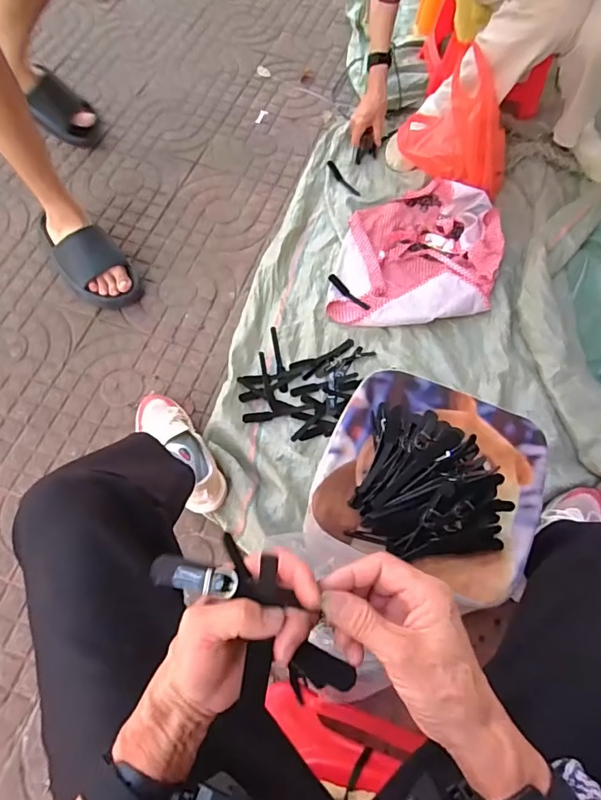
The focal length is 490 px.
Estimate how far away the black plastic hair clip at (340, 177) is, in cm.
120.8
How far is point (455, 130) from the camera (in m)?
1.044
